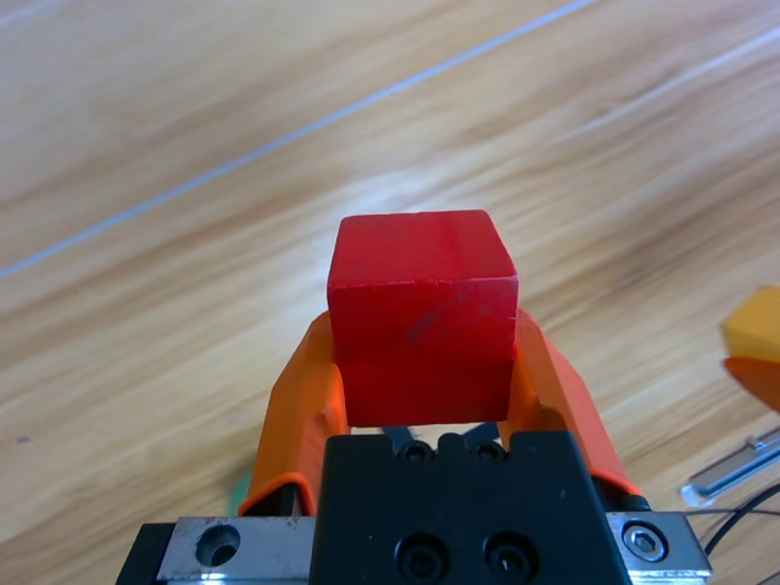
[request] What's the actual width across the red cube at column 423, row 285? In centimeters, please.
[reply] ~4.0 cm
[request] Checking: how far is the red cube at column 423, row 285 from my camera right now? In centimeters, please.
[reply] ~10.1 cm
